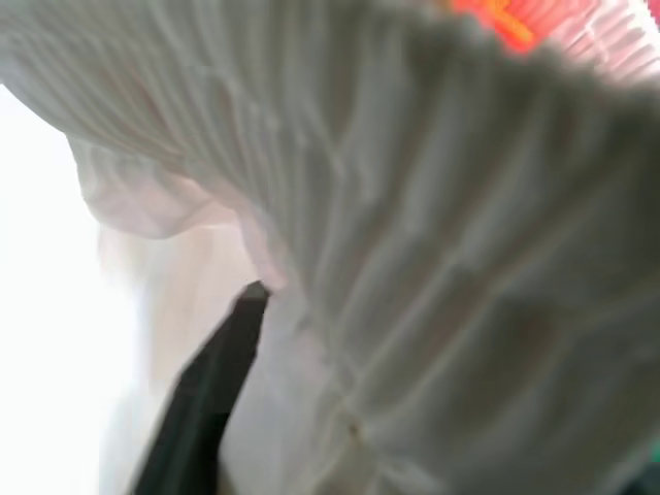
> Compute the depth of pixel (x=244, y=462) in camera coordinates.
Approximately 6.3 centimetres.
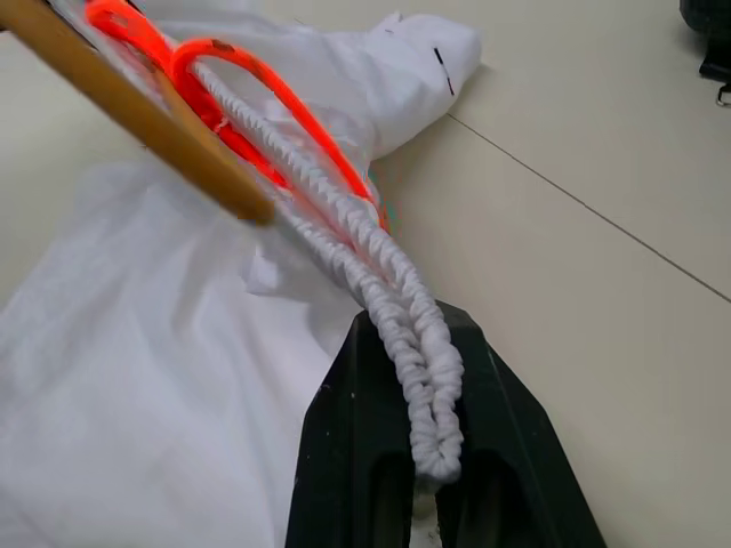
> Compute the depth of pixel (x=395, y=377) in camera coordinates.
Approximately 6.3 centimetres.
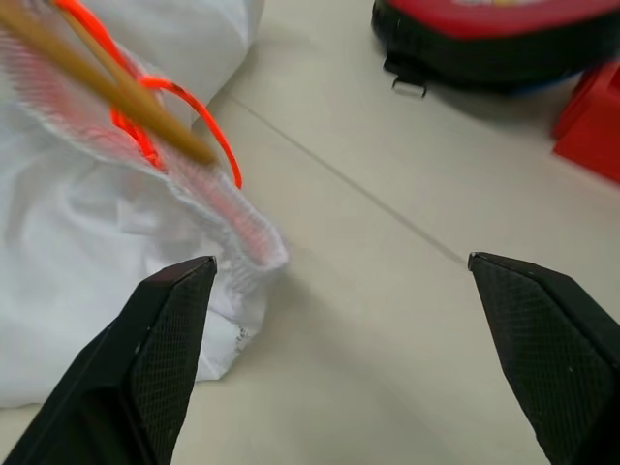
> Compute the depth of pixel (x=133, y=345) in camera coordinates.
Approximately 6.1 centimetres.
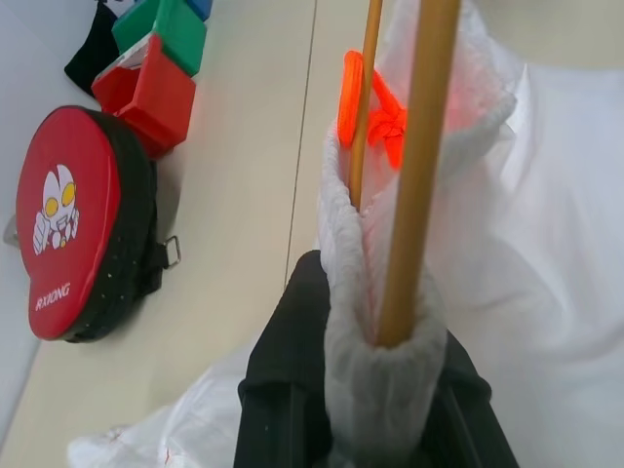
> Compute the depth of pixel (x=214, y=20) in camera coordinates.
Approximately 57.8 centimetres.
